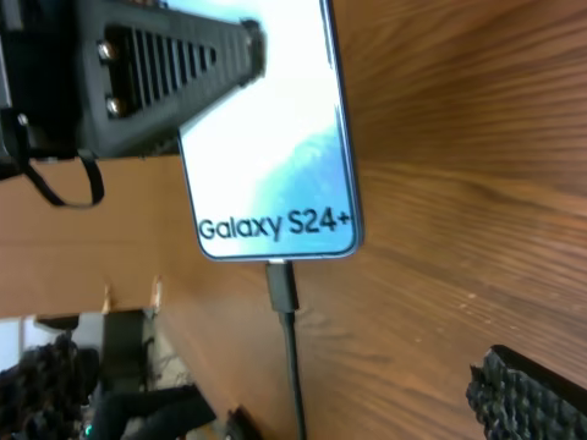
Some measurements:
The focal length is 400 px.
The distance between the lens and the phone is 14.8 cm.
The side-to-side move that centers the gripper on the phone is 1.0 cm to the left.
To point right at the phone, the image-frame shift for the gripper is up.
